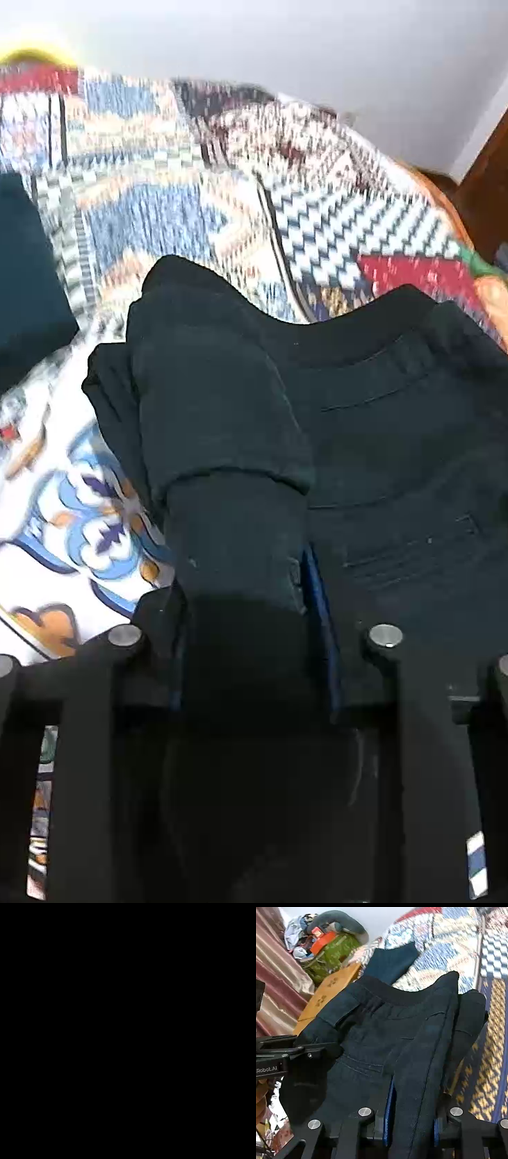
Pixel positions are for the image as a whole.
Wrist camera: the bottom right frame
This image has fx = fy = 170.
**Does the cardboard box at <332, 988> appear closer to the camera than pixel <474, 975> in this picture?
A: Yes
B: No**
B

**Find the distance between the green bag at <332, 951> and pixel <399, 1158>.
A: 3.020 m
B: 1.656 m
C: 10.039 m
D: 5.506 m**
B

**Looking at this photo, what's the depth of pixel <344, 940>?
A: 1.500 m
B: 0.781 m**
A

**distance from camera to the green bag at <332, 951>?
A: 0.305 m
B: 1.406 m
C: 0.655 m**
B

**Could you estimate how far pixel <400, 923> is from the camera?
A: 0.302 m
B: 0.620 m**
B

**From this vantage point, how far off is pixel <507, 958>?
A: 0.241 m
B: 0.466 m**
A

